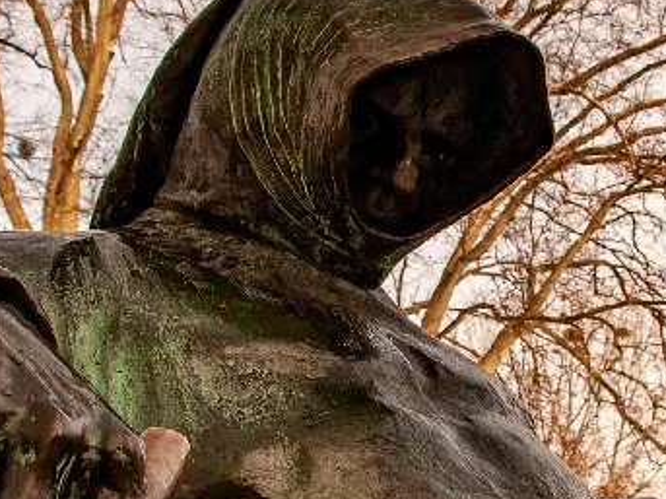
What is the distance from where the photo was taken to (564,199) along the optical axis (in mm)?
17440

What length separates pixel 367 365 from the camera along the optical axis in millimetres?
2122

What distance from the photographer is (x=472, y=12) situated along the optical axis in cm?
220

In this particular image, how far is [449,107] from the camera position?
2.31 meters

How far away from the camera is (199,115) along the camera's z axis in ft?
7.90

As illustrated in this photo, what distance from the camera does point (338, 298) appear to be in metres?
2.26

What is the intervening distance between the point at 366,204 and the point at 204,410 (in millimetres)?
455

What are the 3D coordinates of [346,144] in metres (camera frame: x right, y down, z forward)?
(0.02, -0.13, 2.19)

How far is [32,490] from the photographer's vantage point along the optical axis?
1208mm

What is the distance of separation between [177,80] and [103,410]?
126cm

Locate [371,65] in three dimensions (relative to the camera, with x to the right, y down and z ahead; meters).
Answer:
(0.05, -0.23, 2.14)

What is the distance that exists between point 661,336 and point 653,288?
1.67 ft

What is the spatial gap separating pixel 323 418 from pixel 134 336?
0.82 feet

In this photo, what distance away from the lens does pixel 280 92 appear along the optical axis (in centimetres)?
227

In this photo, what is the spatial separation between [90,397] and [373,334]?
93 centimetres

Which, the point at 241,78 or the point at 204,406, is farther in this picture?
the point at 241,78

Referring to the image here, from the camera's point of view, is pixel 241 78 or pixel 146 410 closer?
pixel 146 410

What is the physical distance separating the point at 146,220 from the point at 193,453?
53 cm

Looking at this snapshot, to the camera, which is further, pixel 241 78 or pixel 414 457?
pixel 241 78

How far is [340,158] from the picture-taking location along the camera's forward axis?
7.20ft

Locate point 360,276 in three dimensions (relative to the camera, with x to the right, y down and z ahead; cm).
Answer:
(4, 4, 234)
